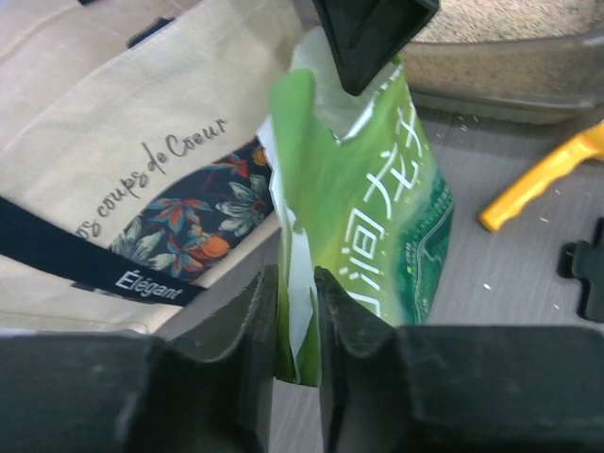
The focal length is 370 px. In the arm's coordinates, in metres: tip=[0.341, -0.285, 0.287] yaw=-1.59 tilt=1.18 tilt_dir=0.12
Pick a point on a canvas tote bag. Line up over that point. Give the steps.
Canvas tote bag: pixel (143, 162)
Going straight down, the gripper lands at: (374, 311)
Error right in the image ~ -0.155 m
Error up in the image ~ 0.109 m
Image right, in the arm's axes = (cos(yaw), sin(yaw)) = (cos(-1.59), sin(-1.59)) = (-0.019, -1.000)
Image up, in the arm's axes = (-sin(yaw), cos(yaw)) = (1.000, -0.019)
Move = error right * image right + error up * image up = -0.155 * (-0.019, -1.000) + 0.109 * (1.000, -0.019) = (0.112, 0.153) m
New position = tip + move = (0.341, -0.285) + (0.112, 0.153) = (0.453, -0.132) m
Length of the move = sqrt(0.112**2 + 0.153**2) = 0.190 m
Lined up before the move (within 0.02 m)? 0.190 >= 0.02, so no
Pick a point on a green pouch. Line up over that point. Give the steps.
Green pouch: pixel (363, 203)
Going straight down, the gripper lands at: (374, 311)
Error right in the image ~ 0.021 m, after correcting for the viewing angle (in raw pixels, the point is left of the landing spot)
Error up in the image ~ 0.049 m
Image right, in the arm's axes = (cos(yaw), sin(yaw)) = (cos(-1.59), sin(-1.59)) = (-0.019, -1.000)
Image up, in the arm's axes = (-sin(yaw), cos(yaw)) = (1.000, -0.019)
Move = error right * image right + error up * image up = 0.021 * (-0.019, -1.000) + 0.049 * (1.000, -0.019) = (0.049, -0.022) m
New position = tip + move = (0.341, -0.285) + (0.049, -0.022) = (0.390, -0.307) m
Length of the move = sqrt(0.049**2 + (-0.022)**2) = 0.054 m
Lined up before the move (within 0.02 m)? 0.054 >= 0.02, so no
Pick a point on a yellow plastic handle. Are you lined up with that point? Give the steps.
Yellow plastic handle: pixel (562, 160)
Going straight down, the gripper lands at: (374, 311)
Error right in the image ~ 0.188 m
Error up in the image ~ 0.133 m
Image right, in the arm's axes = (cos(yaw), sin(yaw)) = (cos(-1.59), sin(-1.59)) = (-0.019, -1.000)
Image up, in the arm's axes = (-sin(yaw), cos(yaw)) = (1.000, -0.019)
Move = error right * image right + error up * image up = 0.188 * (-0.019, -1.000) + 0.133 * (1.000, -0.019) = (0.129, -0.191) m
New position = tip + move = (0.341, -0.285) + (0.129, -0.191) = (0.470, -0.476) m
Length of the move = sqrt(0.129**2 + (-0.191)**2) = 0.230 m
Lined up (within 0.02 m)? 0.230 >= 0.02, so no
